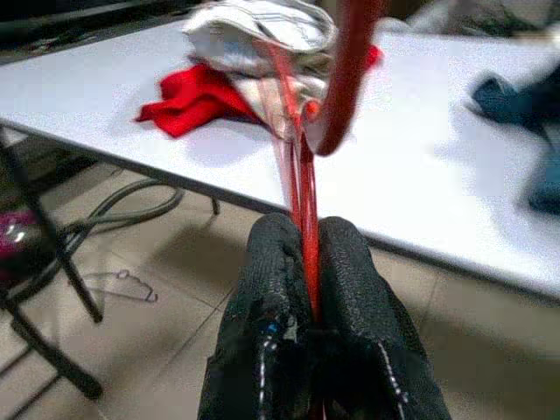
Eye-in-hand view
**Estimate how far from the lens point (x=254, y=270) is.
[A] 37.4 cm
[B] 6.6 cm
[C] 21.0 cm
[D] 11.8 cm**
[B]

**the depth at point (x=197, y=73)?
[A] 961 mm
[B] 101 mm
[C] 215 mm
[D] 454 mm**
[D]

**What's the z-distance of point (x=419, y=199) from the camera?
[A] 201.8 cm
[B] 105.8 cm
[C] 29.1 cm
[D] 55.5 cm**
[C]

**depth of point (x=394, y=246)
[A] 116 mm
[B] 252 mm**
[B]

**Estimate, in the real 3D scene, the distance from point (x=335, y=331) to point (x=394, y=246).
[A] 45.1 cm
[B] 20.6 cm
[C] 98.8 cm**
[B]

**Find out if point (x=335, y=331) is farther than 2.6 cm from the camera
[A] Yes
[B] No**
[A]

